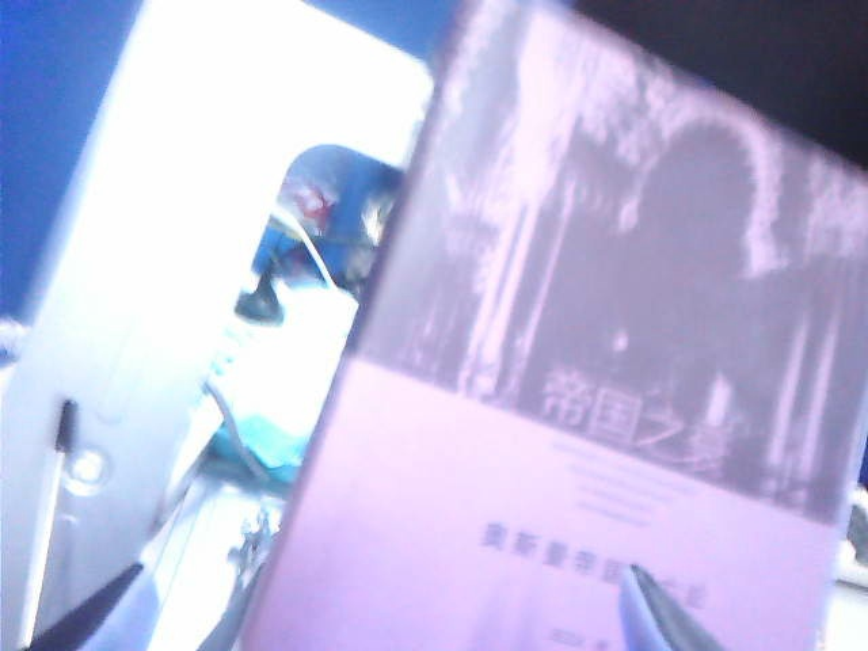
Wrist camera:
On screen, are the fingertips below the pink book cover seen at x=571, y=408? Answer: Yes.
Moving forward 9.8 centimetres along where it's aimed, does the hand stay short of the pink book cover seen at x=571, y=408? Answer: no
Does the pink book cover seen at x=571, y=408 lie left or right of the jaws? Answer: To line up with the pink book cover seen at x=571, y=408, the gripper must shift right.
